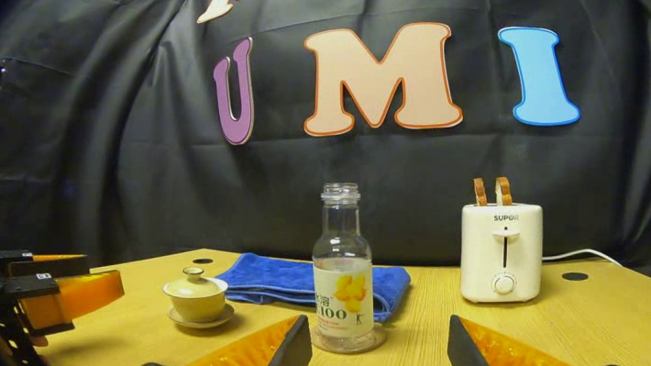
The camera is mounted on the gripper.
The point at <564, 60> and the point at <309, 48>: which one is nearer to the camera?
point at <564, 60>
i need the depth for the point at <614, 78>
Measure in cm. Just the number.
37.6
Range to the point at <294, 189> in cm? Just the number.
71.1
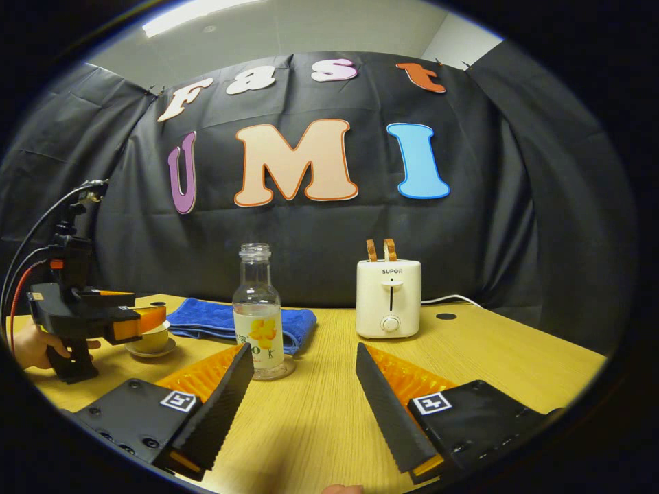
The point at <169, 282> and the point at <216, 322>: which one is nearer to the camera?
point at <216, 322>
i need the depth for the point at <467, 122>
Measure in cm. Just the number.
53.1
Range to the point at <243, 300> in cm? Just the number.
22.9
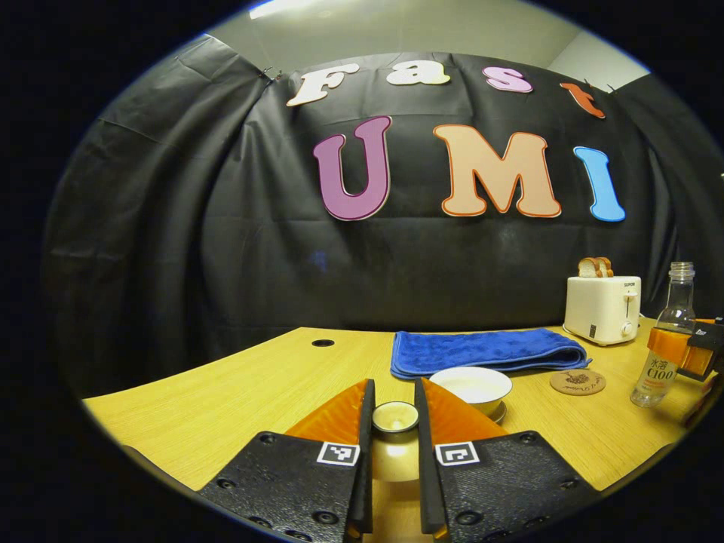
The point at <561, 292> and the point at <325, 411>: which one is nearer to the camera?
point at <325, 411>
i need the depth for the point at <443, 404>
Measure in cm. Just the number.
10.3
Range to the point at <388, 354> in cm? Just the number.
45.4
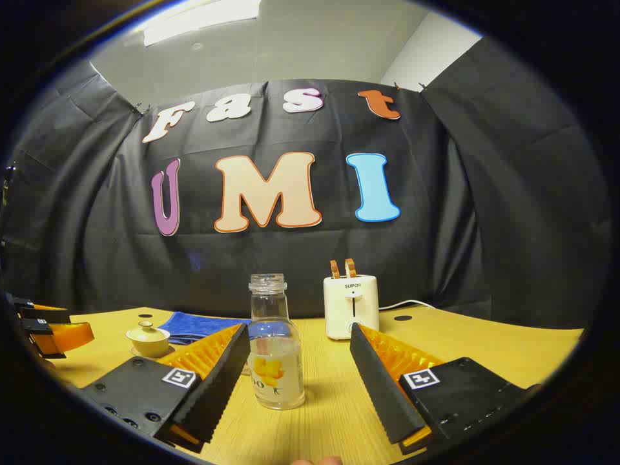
The point at <279, 301> and the point at <268, 103>: which one is nearer to the camera?
point at <279, 301>
i need the depth for the point at <391, 113>
Measure in cm. Just the number.
74.6
Range to the point at <440, 128> in cm? Just the number.
69.9
